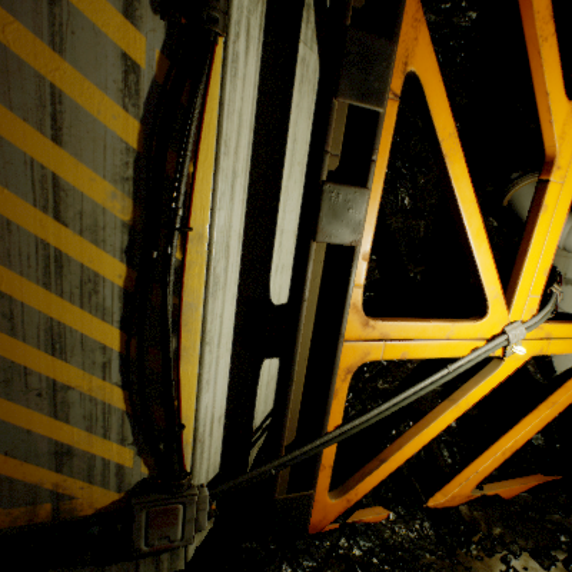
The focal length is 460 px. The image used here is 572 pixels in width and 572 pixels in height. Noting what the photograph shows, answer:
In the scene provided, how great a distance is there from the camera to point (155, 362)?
3.52m

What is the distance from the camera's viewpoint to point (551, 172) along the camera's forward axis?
185 inches

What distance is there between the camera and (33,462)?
334 cm

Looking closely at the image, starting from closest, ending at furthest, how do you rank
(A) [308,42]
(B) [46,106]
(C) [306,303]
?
(B) [46,106] → (C) [306,303] → (A) [308,42]

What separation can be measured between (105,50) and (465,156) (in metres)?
4.77

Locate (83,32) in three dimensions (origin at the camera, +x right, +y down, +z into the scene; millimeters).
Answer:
(-1166, -1438, 2920)

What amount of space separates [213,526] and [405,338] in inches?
109

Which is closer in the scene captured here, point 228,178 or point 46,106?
point 46,106

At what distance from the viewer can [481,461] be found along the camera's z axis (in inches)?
221

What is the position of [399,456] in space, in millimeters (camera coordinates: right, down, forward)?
(1280, 1933, 4879)

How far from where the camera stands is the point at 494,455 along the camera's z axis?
559 cm

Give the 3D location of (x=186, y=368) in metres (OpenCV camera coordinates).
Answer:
(-0.79, 0.68, 3.64)

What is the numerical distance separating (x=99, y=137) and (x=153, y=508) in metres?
2.83

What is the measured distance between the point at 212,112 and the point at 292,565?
13.4 ft

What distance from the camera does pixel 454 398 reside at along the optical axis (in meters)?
5.10

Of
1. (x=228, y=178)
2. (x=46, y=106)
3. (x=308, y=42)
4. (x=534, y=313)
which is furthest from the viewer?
(x=534, y=313)

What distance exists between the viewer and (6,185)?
2923 millimetres

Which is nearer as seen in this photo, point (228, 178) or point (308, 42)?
point (228, 178)

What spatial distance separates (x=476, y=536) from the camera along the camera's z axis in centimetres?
519

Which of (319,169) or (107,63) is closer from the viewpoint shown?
(107,63)

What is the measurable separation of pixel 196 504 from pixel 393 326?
244 centimetres

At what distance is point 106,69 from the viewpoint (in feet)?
9.85

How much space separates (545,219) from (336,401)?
114 inches
